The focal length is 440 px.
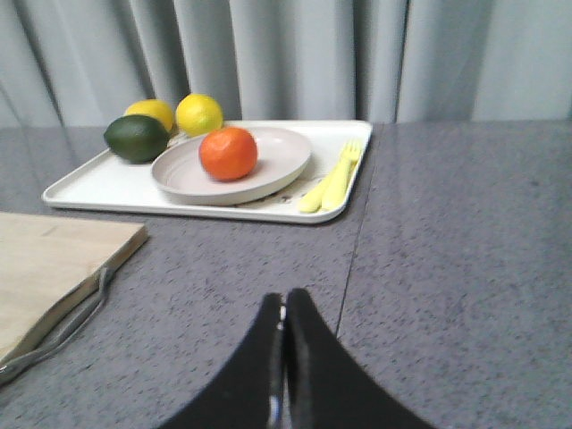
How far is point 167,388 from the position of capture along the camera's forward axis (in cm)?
29.0

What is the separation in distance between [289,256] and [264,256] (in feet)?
0.077

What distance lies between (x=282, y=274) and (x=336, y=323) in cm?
7.2

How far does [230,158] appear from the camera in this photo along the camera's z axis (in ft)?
1.657

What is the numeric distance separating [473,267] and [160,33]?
602mm

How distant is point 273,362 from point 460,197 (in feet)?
1.392

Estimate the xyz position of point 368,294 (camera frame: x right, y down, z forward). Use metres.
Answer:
(0.067, 0.071, 0.346)

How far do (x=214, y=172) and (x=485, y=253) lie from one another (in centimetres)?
30.0

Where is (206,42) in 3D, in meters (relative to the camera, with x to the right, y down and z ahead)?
(-0.126, -0.263, 0.718)

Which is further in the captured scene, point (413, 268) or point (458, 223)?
point (458, 223)

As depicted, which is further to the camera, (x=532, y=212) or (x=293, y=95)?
(x=293, y=95)

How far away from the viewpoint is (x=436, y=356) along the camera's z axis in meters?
0.289

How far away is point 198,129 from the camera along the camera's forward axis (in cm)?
64.2

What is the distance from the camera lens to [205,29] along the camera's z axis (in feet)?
2.323

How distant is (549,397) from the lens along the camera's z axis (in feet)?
0.837

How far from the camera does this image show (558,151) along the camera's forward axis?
527 mm

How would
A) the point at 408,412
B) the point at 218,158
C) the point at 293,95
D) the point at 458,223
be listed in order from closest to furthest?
the point at 408,412, the point at 458,223, the point at 218,158, the point at 293,95

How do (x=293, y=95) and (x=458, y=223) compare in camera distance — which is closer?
(x=458, y=223)

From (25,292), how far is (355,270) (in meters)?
0.276

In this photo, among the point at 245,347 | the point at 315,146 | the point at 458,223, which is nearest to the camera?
the point at 245,347

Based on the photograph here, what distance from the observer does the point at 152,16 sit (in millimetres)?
702

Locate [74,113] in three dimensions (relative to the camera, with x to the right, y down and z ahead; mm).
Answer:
(-388, -169, 824)

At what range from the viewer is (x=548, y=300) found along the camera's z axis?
0.321m
